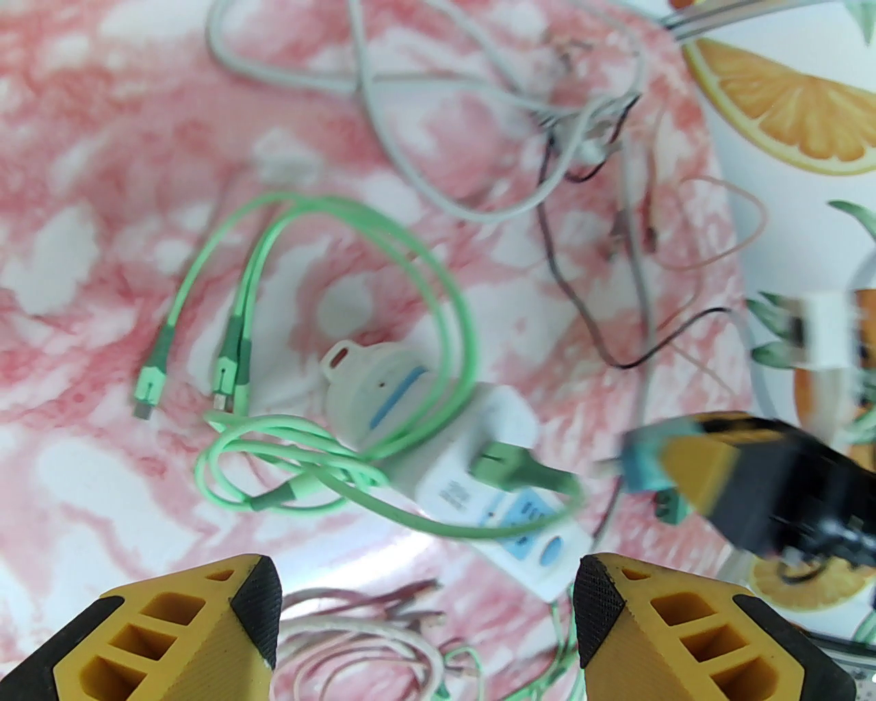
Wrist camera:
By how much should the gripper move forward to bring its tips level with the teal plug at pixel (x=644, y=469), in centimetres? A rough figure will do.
approximately 9 cm

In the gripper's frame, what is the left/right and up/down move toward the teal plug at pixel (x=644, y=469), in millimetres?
120 mm to the right, then 64 mm down

